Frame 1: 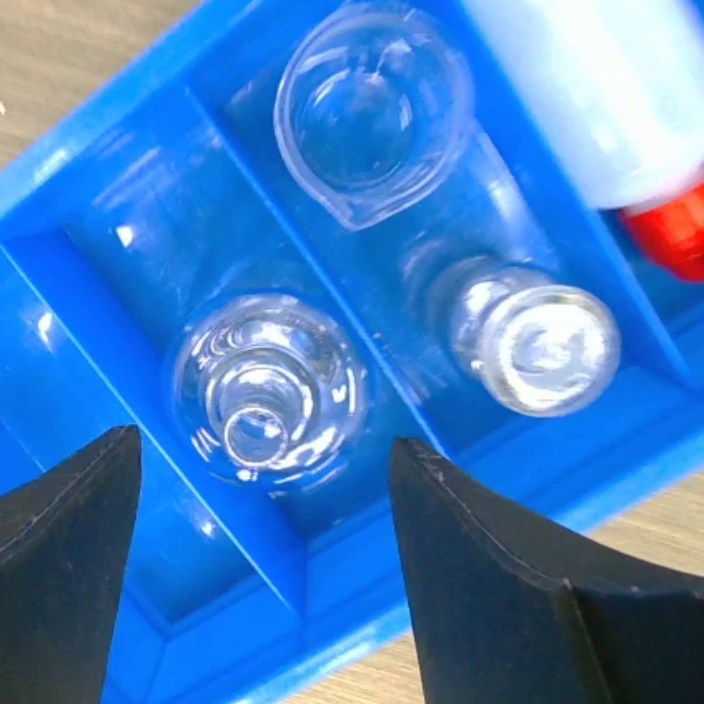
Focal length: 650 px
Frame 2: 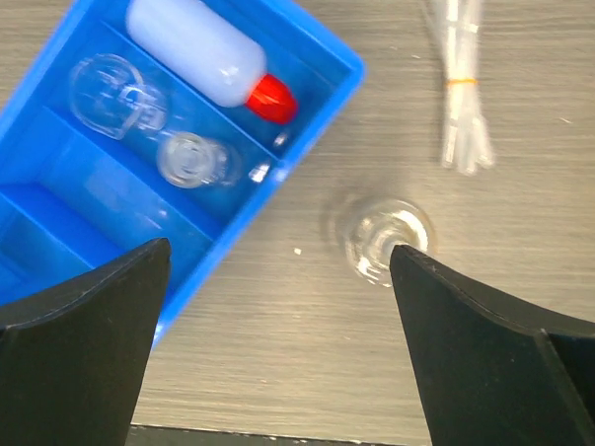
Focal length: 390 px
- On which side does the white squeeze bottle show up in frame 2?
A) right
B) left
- B
